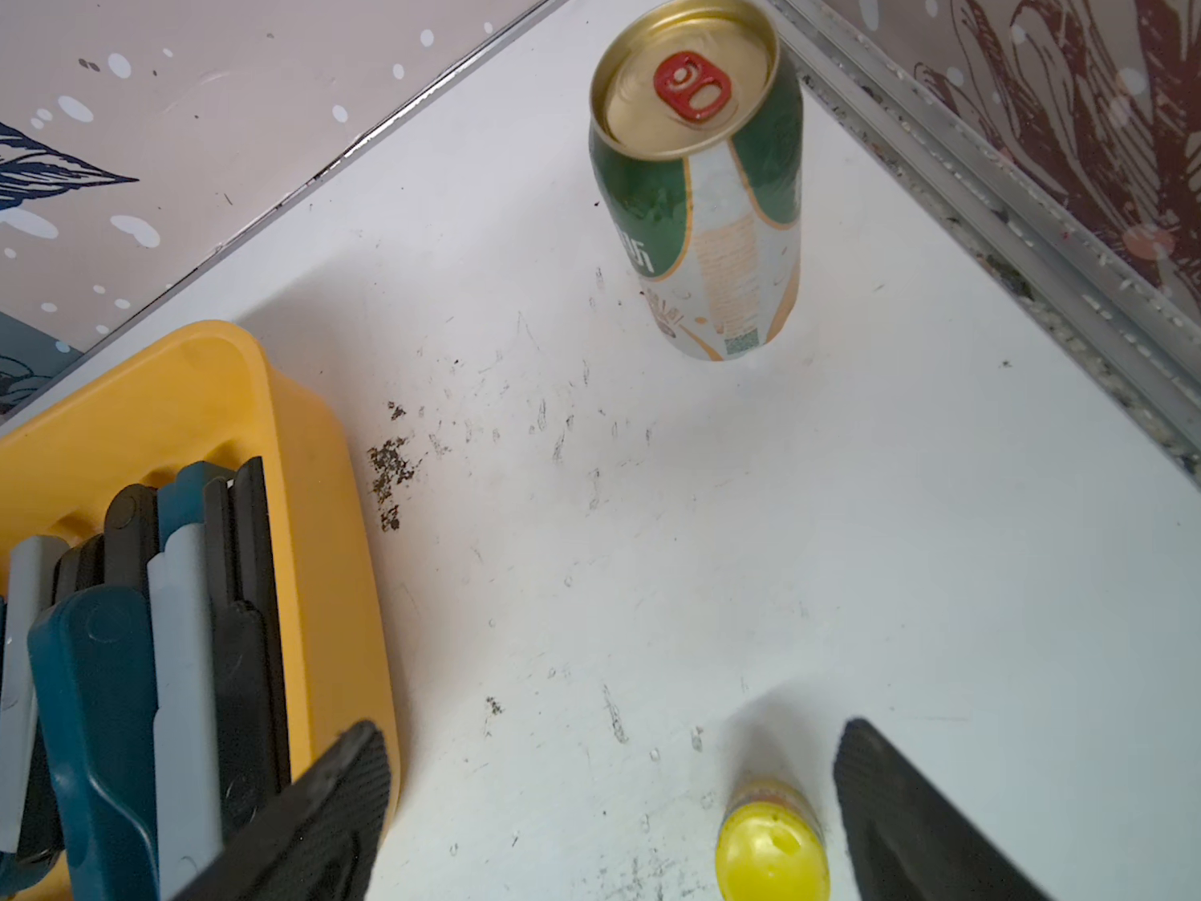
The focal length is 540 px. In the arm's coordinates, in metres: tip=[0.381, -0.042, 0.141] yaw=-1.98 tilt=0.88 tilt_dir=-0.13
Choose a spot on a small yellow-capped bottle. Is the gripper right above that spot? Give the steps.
Small yellow-capped bottle: pixel (771, 861)
Spot straight below the gripper: (719, 702)
Error right in the picture ≈ 0.018 m
Error up in the picture ≈ -0.038 m
Picture right, in the arm's axes = (cos(yaw), sin(yaw)) = (cos(-1.98), sin(-1.98)) = (-0.398, -0.917)
Picture up, in the arm's axes = (-sin(yaw), cos(yaw)) = (0.917, -0.398)
Move = error right * picture right + error up * picture up = 0.018 * (-0.398, -0.917) + (-0.038) * (0.917, -0.398) = (-0.042, -0.001) m
Target = tip + move = (0.381, -0.042) + (-0.042, -0.001) = (0.339, -0.043) m
Length of the move = sqrt((-0.042)^2 + (-0.001)^2) = 0.042 m
Lined up (within 0.02 m)? 0.042 >= 0.02, so no
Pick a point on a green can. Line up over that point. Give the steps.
Green can: pixel (703, 182)
Spot straight below the gripper: (719, 702)
Error right in the picture ≈ 0.020 m (measured parallel to the ground, though from here the point appears left of the landing spot)
Error up in the picture ≈ 0.128 m
Picture right, in the arm's axes = (cos(yaw), sin(yaw)) = (cos(-1.98), sin(-1.98)) = (-0.398, -0.917)
Picture up, in the arm's axes = (-sin(yaw), cos(yaw)) = (0.917, -0.398)
Move = error right * picture right + error up * picture up = 0.020 * (-0.398, -0.917) + 0.128 * (0.917, -0.398) = (0.109, -0.069) m
Target = tip + move = (0.381, -0.042) + (0.109, -0.069) = (0.490, -0.111) m
Length of the move = sqrt(0.109^2 + (-0.069)^2) = 0.129 m
Lined up before the move (within 0.02 m)? 0.129 >= 0.02, so no
